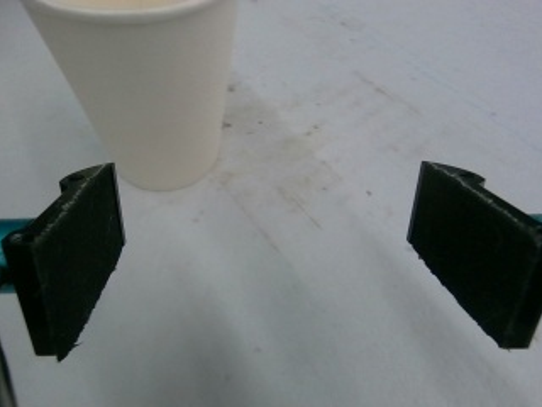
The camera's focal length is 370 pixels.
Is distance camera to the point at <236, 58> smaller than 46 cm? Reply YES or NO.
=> YES
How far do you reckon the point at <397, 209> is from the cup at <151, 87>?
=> 12.2 cm
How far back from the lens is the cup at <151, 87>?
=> 11.5 cm
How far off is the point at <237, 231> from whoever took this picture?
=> 16.0 cm
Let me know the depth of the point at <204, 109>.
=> 13.7 cm
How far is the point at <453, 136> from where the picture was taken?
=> 21.1 cm
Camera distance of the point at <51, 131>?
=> 18.0 cm
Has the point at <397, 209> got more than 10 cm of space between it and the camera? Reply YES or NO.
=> YES
